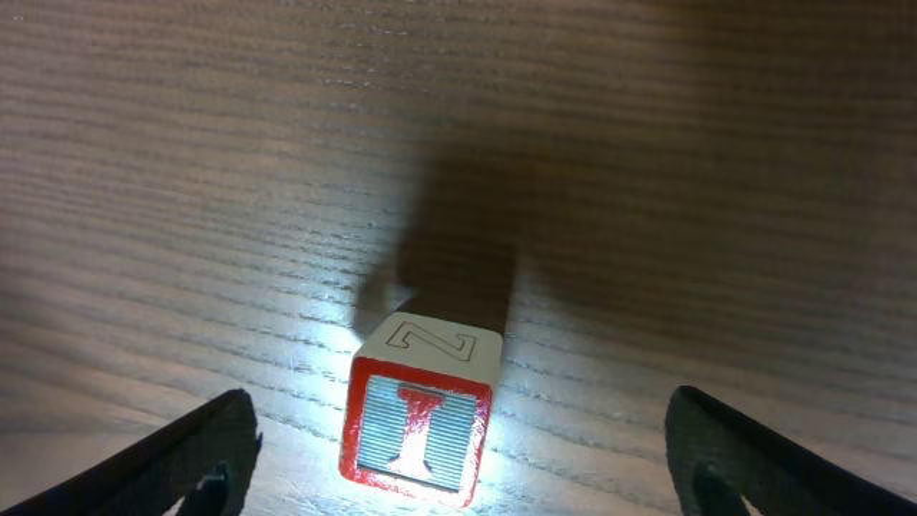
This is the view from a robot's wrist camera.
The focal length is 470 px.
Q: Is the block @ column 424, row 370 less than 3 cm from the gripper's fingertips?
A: yes
